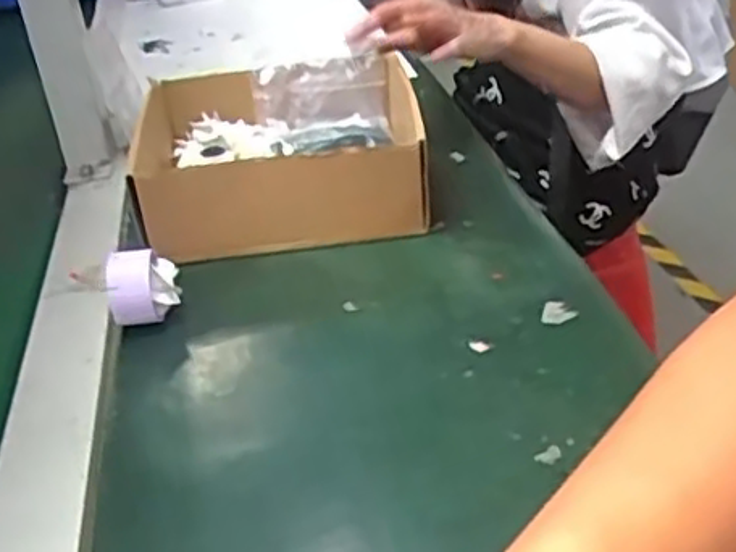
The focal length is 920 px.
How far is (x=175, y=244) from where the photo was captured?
2.040 feet

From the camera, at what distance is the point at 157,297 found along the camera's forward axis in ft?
1.835

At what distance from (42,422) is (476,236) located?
1.003 ft

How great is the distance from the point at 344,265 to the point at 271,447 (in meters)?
0.181

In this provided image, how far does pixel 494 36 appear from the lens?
0.810 m

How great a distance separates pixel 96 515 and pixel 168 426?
7.3 centimetres

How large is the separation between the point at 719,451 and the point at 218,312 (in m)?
0.329

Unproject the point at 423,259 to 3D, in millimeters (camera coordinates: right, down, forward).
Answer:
(37, -11, 619)

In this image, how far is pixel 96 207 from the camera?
2.299 ft

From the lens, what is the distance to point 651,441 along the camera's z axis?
14.40 inches

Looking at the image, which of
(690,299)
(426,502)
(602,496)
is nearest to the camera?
(602,496)

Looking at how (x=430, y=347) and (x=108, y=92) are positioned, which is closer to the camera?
(x=430, y=347)

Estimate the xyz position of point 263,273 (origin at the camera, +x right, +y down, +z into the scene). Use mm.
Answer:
(-71, -2, 628)

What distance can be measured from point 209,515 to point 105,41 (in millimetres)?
452

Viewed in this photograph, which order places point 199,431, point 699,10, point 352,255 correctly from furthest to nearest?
point 699,10
point 352,255
point 199,431

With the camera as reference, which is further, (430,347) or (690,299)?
(690,299)

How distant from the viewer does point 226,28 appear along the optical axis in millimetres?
1074

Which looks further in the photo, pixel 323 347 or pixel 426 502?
pixel 323 347

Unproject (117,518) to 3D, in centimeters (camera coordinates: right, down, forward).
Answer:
(-11.8, 11.5, 43.2)

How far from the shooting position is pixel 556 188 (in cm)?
109.2

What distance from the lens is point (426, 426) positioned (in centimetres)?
47.4

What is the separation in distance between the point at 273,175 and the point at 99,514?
0.842ft

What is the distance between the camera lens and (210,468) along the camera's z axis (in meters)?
0.462
